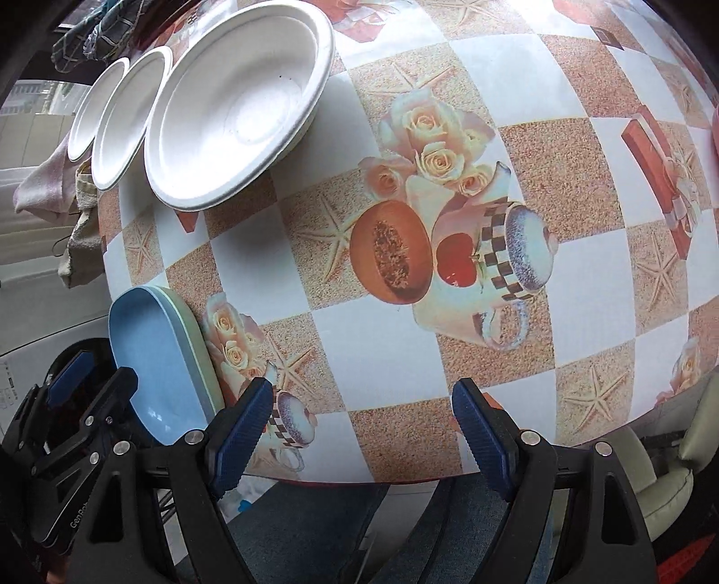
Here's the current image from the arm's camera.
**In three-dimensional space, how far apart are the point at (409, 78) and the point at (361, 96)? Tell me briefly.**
The distance is about 3.2 cm.

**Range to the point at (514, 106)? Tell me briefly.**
10.9 cm, roughly.

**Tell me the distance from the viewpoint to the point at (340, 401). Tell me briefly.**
18.1 cm from the camera.

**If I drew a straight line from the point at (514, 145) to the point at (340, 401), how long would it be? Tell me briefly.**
That's roughly 19.3 cm.

